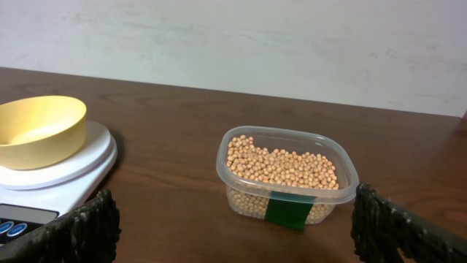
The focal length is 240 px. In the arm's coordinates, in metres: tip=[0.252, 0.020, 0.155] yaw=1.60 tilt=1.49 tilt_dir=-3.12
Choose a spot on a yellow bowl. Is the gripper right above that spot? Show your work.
Yellow bowl: at (42, 120)
Where the gripper would land: below the image
Gap right in the image ≈ -0.265 m
Gap up in the image ≈ 0.232 m
Image right, in the arm's axes = (cos(yaw), sin(yaw)) = (cos(1.60), sin(1.60)) = (-0.029, 1.000)
Image up, in the arm's axes = (-sin(yaw), cos(yaw)) = (-1.000, -0.029)
Move = gap right * image right + gap up * image up = -0.265 * (-0.029, 1.000) + 0.232 * (-1.000, -0.029) = (-0.224, -0.272) m
New position = tip + move = (0.252, 0.020) + (-0.224, -0.272) = (0.028, -0.252) m
Distance to move = sqrt((-0.224)^2 + (-0.272)^2) = 0.352 m
Lined up (within 0.02 m)? 0.352 >= 0.02, so no
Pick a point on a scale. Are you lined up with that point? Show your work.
Scale: at (42, 192)
Where the gripper would land: below the image
Gap right in the image ≈ -0.208 m
Gap up in the image ≈ 0.131 m
Image right, in the arm's axes = (cos(yaw), sin(yaw)) = (cos(1.60), sin(1.60)) = (-0.029, 1.000)
Image up, in the arm's axes = (-sin(yaw), cos(yaw)) = (-1.000, -0.029)
Move = gap right * image right + gap up * image up = -0.208 * (-0.029, 1.000) + 0.131 * (-1.000, -0.029) = (-0.125, -0.212) m
New position = tip + move = (0.252, 0.020) + (-0.125, -0.212) = (0.127, -0.192) m
Distance to move = sqrt((-0.125)^2 + (-0.212)^2) = 0.246 m
Lined up (within 0.02 m)? 0.246 >= 0.02, so no
